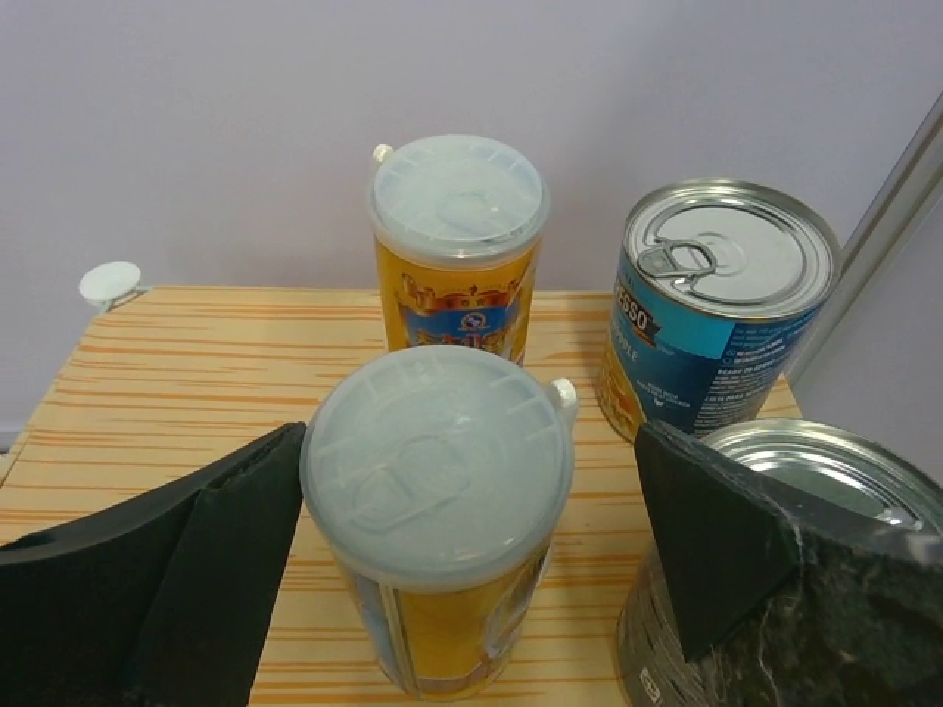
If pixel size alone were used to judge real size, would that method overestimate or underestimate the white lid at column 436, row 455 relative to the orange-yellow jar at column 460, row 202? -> Overestimate.
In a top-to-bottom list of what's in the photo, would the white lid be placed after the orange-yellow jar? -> Yes.
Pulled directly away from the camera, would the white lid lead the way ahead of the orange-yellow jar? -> No.
